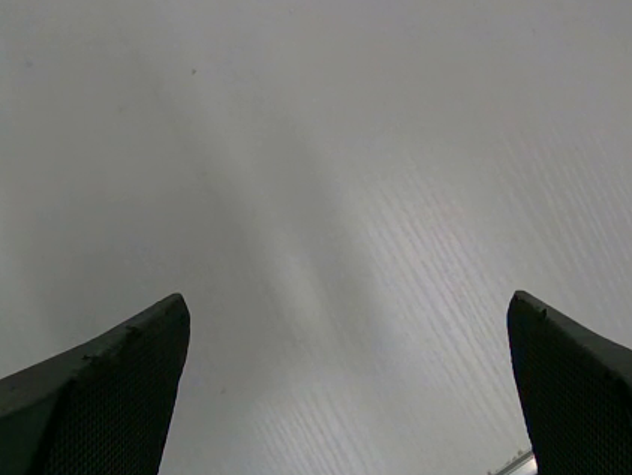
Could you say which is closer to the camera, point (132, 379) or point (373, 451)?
point (132, 379)

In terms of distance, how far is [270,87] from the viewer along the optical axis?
0.897 ft

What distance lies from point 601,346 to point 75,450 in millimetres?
90

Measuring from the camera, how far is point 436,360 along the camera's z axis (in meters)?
0.271

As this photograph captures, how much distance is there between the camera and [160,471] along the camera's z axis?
249 mm

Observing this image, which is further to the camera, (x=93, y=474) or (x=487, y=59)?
(x=487, y=59)

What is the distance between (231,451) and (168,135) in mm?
140

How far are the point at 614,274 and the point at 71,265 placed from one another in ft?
0.838

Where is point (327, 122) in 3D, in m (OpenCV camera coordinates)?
(0.004, -0.053, 0.276)

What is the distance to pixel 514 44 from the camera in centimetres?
29.4

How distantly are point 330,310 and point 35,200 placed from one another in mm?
133

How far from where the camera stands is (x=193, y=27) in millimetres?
271

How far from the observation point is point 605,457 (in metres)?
0.091

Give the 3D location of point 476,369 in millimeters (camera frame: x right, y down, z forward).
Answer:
(75, 62, 274)

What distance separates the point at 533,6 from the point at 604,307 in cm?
15.8

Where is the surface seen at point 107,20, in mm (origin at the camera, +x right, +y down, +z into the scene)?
(-93, -96, 265)

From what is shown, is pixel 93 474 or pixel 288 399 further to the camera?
pixel 288 399

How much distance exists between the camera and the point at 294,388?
26.0 centimetres

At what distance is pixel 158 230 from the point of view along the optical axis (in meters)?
0.259

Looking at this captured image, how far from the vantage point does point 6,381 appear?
97 mm

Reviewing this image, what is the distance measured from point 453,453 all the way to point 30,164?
0.737ft
